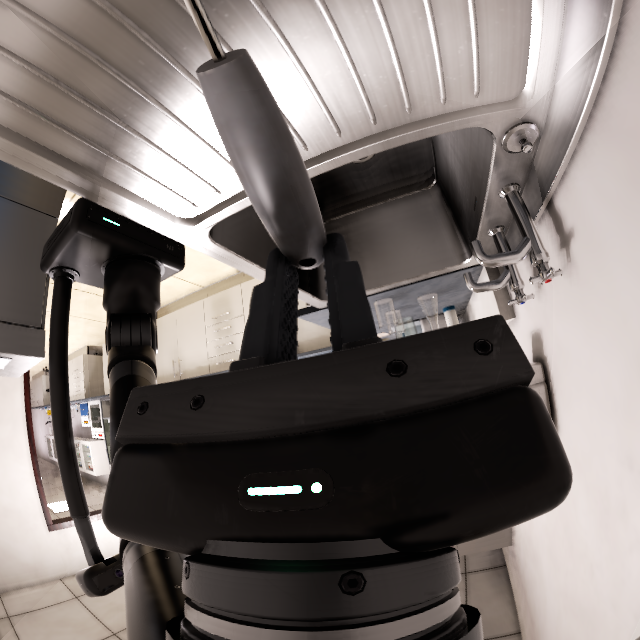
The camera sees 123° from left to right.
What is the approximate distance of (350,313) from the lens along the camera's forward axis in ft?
0.32

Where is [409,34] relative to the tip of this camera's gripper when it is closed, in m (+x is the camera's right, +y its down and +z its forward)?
(0.089, -0.233, 0.026)

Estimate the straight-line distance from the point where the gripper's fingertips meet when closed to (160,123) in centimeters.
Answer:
25.1

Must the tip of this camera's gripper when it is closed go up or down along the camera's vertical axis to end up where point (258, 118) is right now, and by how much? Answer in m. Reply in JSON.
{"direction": "up", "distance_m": 0.022}

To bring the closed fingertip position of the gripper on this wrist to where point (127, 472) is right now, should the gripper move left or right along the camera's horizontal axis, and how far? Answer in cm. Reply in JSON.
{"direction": "left", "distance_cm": 4.4}

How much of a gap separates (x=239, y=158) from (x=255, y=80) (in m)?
0.03

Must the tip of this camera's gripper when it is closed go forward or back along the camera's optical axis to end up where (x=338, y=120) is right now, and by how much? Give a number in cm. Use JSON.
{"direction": "forward", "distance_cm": 13.5}

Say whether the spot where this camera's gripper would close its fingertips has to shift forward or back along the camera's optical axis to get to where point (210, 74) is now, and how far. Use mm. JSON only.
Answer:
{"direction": "back", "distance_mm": 98}

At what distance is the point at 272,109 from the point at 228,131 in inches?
0.55

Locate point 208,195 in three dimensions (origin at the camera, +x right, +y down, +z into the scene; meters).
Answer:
(-0.156, -0.174, 0.371)

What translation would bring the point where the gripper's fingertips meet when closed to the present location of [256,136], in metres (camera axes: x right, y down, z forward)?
(-0.013, -0.020, -0.078)

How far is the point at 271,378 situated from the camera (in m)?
0.07

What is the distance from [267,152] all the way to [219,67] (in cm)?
3.1

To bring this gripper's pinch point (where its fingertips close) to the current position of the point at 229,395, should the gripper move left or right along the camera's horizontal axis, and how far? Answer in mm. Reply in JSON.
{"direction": "left", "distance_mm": 17}

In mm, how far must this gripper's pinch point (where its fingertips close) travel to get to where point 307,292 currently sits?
690

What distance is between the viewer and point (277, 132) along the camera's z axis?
7.4 cm

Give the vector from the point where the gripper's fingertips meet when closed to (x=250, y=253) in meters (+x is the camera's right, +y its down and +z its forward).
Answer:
(-0.138, -0.104, 0.442)

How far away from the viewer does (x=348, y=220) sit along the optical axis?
3.164 feet

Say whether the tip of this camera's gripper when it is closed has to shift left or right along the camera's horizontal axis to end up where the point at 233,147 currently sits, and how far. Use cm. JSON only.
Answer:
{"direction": "left", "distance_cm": 2.0}

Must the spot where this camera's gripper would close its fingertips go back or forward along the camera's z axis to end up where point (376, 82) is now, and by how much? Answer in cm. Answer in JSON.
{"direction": "forward", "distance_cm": 8.5}
